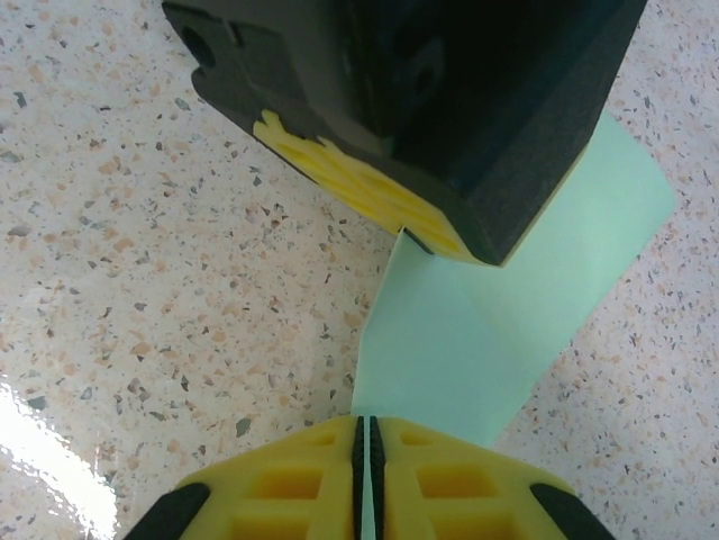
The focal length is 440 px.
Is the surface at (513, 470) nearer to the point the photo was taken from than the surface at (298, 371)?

Yes

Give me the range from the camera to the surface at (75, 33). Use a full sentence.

The z-distance from the camera to the surface at (75, 33) is 11.8 centimeters.

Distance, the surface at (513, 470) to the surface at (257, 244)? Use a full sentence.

The estimated distance from the surface at (257, 244) to the surface at (513, 470) is 8.6 centimeters.

